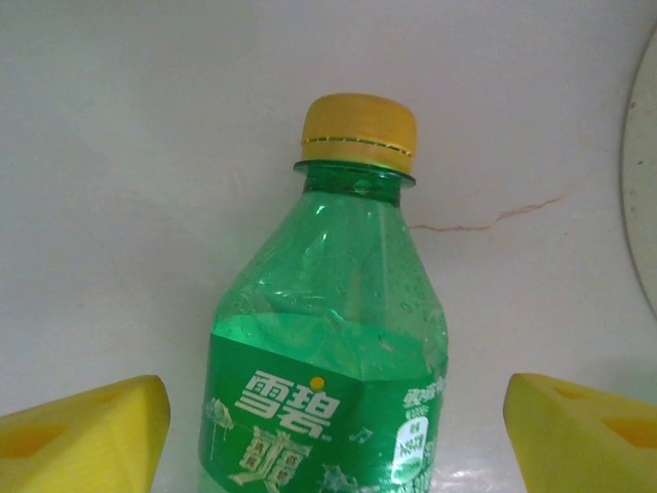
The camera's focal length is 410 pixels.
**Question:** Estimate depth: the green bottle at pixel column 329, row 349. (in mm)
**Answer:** About 83 millimetres.

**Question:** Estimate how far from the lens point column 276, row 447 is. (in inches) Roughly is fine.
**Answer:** Approximately 3 inches.

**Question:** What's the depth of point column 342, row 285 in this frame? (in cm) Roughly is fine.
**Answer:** It's about 9 centimetres away.

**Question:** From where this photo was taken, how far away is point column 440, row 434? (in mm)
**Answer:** Depth: 147 millimetres.

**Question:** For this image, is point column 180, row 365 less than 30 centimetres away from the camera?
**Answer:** Yes.

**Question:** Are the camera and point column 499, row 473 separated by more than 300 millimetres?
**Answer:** No.

